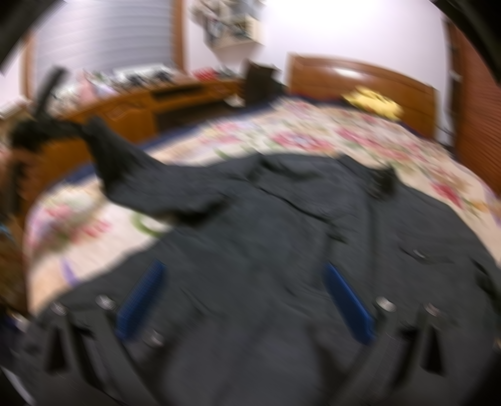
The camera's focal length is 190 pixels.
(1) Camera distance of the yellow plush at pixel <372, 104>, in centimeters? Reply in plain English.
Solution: That's 107.8 cm.
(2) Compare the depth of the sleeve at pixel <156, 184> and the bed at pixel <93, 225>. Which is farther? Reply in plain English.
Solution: the sleeve
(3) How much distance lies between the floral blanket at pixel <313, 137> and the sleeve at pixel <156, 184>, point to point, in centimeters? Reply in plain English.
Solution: About 54.9 cm.
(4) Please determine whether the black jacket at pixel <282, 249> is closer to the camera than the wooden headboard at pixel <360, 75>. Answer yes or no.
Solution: Yes.
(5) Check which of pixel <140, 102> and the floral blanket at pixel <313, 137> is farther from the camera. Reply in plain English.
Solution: Pixel <140, 102>, it's more distant.
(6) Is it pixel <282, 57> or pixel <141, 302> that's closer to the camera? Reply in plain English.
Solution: Pixel <141, 302> is the nearer one.
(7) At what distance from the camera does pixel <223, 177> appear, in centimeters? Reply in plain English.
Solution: Its depth is about 31.2 cm.
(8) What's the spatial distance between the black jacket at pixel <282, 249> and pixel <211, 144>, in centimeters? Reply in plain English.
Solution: Looks like 45.4 cm.
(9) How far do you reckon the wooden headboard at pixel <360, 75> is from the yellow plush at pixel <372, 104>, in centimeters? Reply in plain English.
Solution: It comes to 39.1 cm.
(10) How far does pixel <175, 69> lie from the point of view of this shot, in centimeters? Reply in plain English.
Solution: Maybe 144.4 cm.
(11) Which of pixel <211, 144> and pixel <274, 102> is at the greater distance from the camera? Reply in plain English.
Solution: Pixel <274, 102> is further away.
